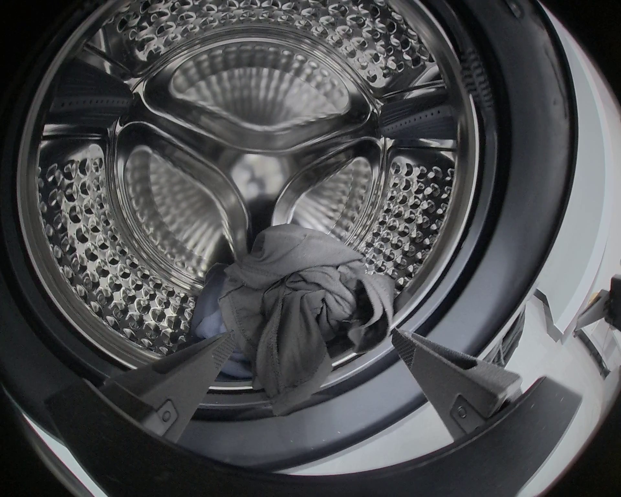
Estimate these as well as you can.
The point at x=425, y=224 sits 23.9 centimetres from the camera.
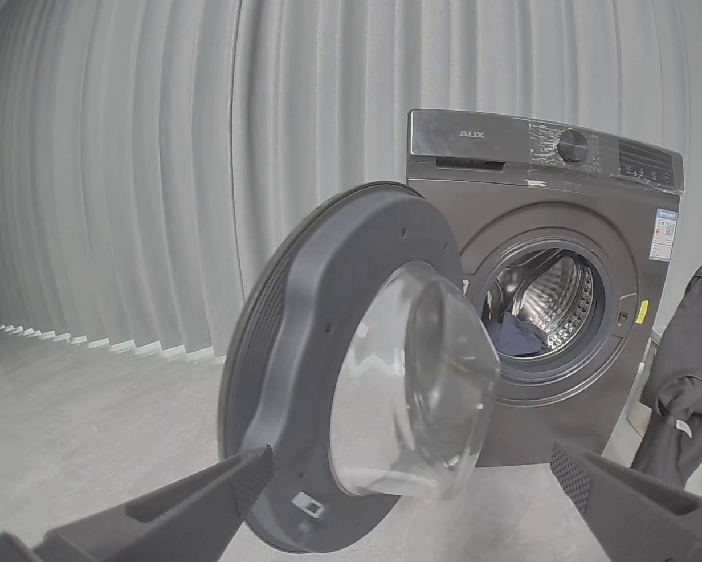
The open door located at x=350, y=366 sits 22.8 centimetres from the camera.
